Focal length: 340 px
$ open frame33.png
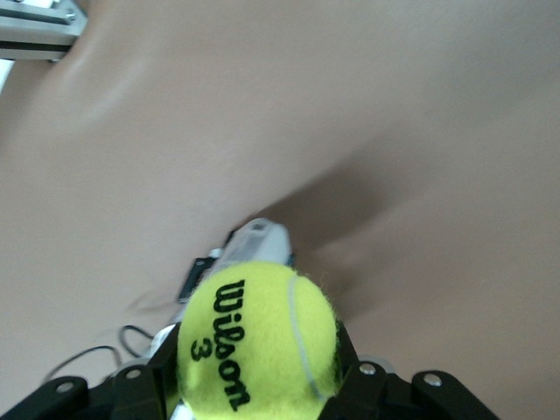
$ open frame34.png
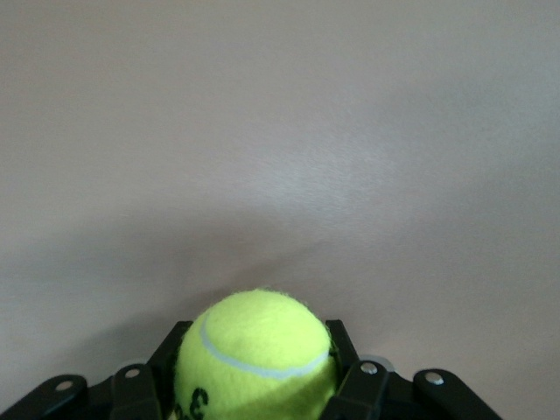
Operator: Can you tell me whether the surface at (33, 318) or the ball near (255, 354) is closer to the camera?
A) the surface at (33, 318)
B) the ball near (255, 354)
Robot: B) the ball near (255, 354)
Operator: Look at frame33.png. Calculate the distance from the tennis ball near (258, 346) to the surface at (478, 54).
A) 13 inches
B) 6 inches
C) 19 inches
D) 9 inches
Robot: A) 13 inches
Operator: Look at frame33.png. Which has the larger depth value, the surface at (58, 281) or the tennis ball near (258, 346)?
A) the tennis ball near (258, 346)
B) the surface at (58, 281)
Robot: B) the surface at (58, 281)
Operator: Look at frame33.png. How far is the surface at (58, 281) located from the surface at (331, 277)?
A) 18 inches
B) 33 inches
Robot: A) 18 inches
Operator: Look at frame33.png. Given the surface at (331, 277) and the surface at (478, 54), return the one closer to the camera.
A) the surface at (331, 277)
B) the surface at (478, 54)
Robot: B) the surface at (478, 54)
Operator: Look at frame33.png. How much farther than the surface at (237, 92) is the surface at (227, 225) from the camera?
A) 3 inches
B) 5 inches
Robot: A) 3 inches
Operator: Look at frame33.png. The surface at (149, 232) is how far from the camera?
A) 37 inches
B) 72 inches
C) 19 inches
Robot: C) 19 inches
